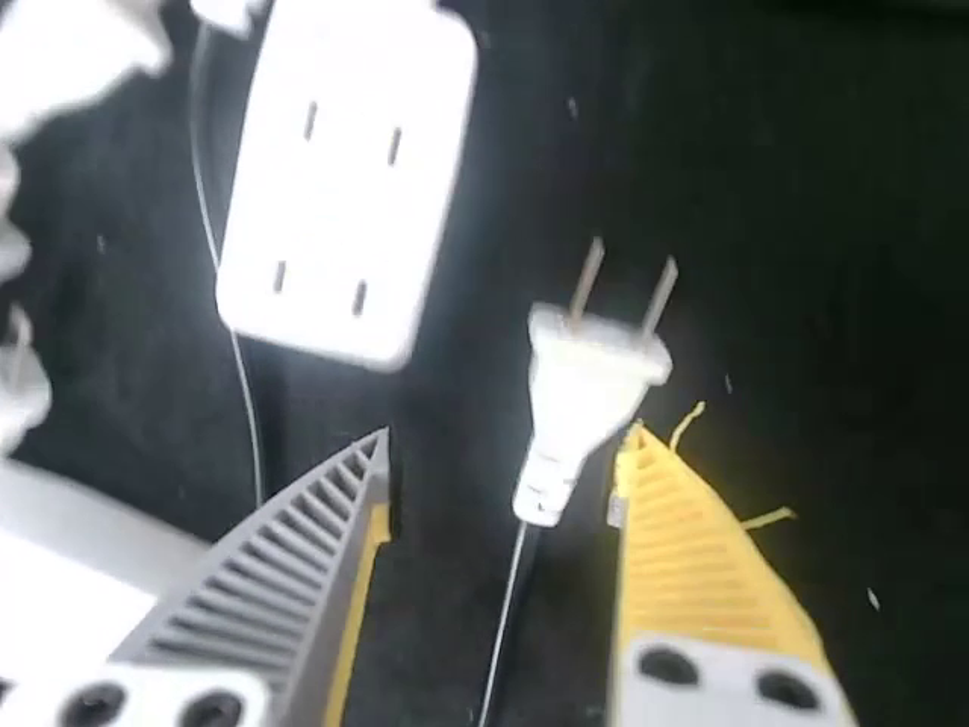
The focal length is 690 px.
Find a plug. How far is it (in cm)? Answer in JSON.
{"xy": [583, 380], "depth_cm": 11.9}
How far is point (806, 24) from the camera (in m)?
0.111
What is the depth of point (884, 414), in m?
0.128
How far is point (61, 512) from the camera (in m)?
0.133
